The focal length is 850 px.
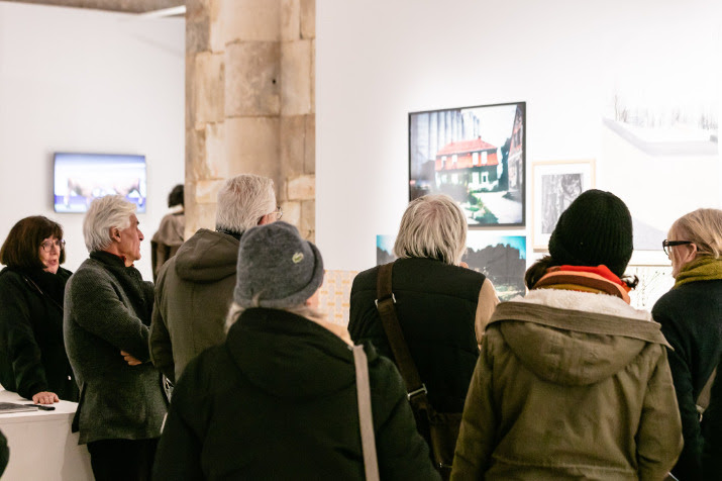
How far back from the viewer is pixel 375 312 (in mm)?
3061

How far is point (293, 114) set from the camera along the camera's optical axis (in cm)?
720

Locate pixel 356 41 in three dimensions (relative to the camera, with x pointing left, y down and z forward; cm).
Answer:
(3, -146, 623)

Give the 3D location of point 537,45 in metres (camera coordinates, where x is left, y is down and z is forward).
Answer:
(-1.08, -1.18, 5.16)

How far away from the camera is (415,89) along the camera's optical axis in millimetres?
5879

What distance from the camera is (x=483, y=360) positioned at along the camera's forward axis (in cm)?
234

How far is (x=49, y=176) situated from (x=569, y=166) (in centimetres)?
827

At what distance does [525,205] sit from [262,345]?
3.58m

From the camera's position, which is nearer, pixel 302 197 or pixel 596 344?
pixel 596 344

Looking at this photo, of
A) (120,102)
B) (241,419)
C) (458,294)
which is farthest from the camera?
(120,102)

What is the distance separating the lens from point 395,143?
6027 mm

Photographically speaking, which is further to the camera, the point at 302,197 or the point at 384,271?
the point at 302,197

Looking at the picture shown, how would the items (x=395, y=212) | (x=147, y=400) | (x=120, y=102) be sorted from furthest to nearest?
(x=120, y=102) → (x=395, y=212) → (x=147, y=400)

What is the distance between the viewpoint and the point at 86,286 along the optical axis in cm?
363

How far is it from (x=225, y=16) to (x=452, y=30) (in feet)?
7.98

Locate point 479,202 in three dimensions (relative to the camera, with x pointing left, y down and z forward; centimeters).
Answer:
(-76, -24, 545)

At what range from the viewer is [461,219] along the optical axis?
10.1ft

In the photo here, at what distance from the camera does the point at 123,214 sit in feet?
12.6

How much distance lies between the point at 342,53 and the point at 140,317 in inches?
122

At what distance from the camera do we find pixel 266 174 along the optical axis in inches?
289

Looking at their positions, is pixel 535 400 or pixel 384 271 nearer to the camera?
pixel 535 400

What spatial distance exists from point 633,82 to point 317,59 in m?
2.59

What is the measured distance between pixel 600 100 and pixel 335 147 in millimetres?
2196
